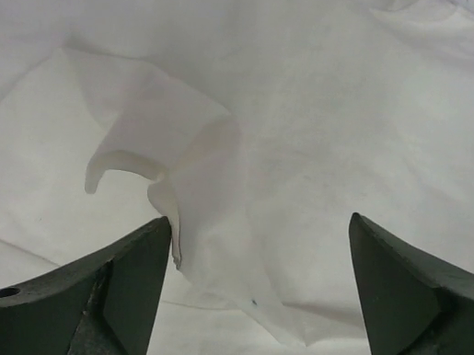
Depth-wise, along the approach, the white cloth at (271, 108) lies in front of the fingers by 9.2 centimetres.
